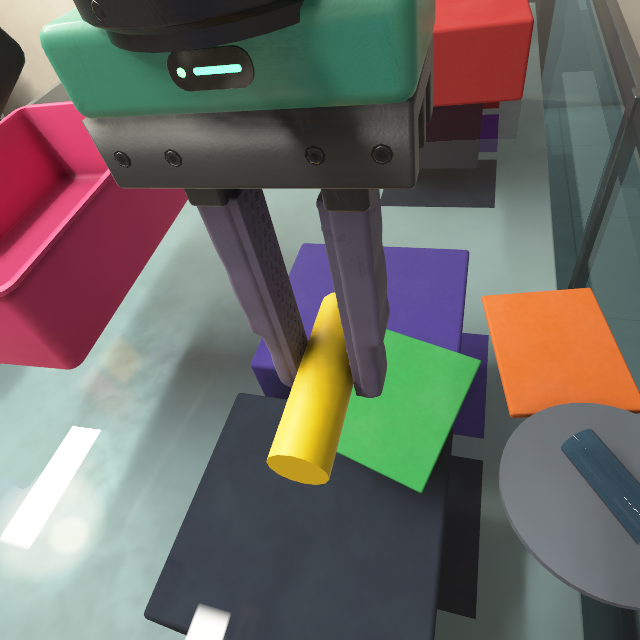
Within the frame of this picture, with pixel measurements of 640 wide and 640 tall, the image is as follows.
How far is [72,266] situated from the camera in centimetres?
42.6

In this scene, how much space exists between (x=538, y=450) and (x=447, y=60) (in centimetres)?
53.3

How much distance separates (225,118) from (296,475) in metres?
0.126

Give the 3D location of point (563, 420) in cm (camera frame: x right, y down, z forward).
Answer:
(16.1, 6.6, 30.8)

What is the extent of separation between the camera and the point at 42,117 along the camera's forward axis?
0.635 meters

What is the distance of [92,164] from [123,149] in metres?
0.656

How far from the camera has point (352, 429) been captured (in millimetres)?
351

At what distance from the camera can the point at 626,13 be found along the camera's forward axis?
191.5cm

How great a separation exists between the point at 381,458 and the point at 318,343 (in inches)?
6.68

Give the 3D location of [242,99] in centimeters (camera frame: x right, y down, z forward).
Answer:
(-1.6, -4.6, 9.8)

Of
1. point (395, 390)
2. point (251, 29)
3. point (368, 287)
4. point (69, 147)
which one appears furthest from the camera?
point (69, 147)

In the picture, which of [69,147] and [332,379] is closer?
[332,379]

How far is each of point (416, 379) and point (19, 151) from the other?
61.6 cm

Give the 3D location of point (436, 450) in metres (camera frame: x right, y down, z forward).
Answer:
(0.082, 0.092, 0.329)

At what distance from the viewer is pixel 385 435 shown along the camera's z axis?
13.50 inches

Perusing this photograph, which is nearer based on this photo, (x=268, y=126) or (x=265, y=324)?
(x=268, y=126)

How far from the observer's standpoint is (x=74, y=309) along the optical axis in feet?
1.413

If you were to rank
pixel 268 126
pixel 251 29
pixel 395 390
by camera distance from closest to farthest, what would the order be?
pixel 251 29 < pixel 268 126 < pixel 395 390

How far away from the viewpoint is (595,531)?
26.3cm

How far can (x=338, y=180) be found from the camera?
108 millimetres

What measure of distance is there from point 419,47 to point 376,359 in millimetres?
113

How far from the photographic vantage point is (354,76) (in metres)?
0.088

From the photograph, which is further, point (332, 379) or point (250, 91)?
point (332, 379)
